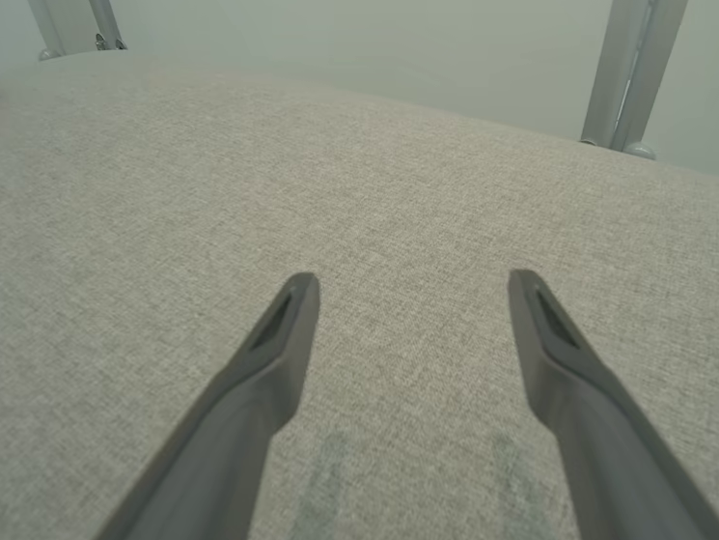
Between the spot at (152, 252) and the spot at (217, 480), the one that lies farther from the camera is the spot at (152, 252).
Of the two, the spot at (87, 384) and the spot at (33, 502), the farther is the spot at (87, 384).
The 3D distance between the spot at (489, 487) and the spot at (159, 38) comes to one hundred seven centimetres.
Of the spot at (489, 487) and the spot at (136, 350), the shallower in depth is the spot at (489, 487).
From the spot at (136, 350) to the spot at (217, 480) it is twelve centimetres.
The camera is separated from the spot at (159, 38) by ninety-six centimetres.
The spot at (87, 384) lies at a distance from the spot at (33, 502) of about four centimetres.
